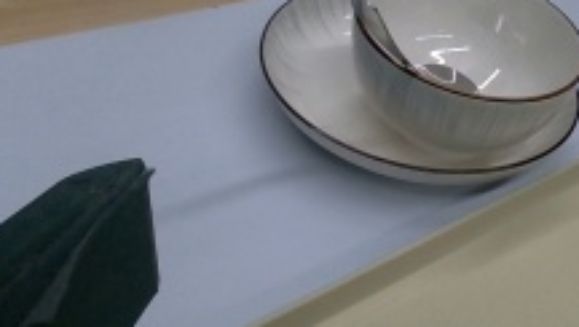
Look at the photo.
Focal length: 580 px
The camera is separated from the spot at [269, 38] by 32.8 centimetres.
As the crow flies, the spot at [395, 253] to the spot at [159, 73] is 18.1 centimetres.
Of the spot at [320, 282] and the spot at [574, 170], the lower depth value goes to the spot at [320, 282].
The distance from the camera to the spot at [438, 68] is 32.1 centimetres.
